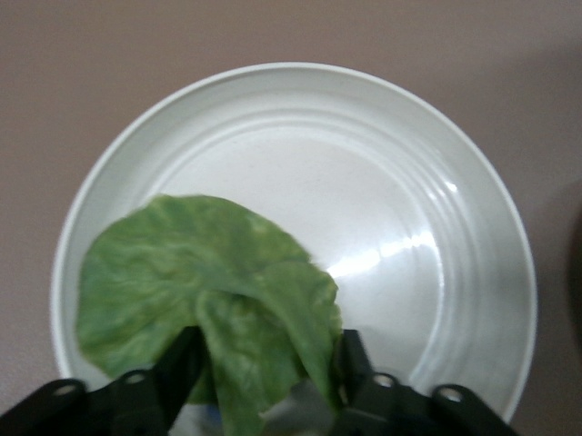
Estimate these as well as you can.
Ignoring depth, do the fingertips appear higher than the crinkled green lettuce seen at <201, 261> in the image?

no

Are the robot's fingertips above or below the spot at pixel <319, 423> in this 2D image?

above

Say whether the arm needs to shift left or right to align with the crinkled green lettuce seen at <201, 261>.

left

